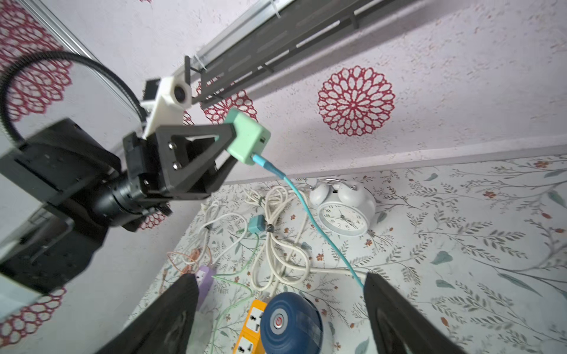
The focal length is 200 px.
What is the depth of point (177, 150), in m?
0.20
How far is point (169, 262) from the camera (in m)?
0.74
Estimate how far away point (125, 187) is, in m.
0.21
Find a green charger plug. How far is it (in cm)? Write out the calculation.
Pixel: (251, 140)
Edges: (230, 154), (253, 119)
Size in the image = √((253 − 230)² + (154 − 119)²) = 42 px
Real size ≈ 4.0 cm
Depth = focal length × real size / size in the image = 200 × 4.0 / 42 = 19.0 cm
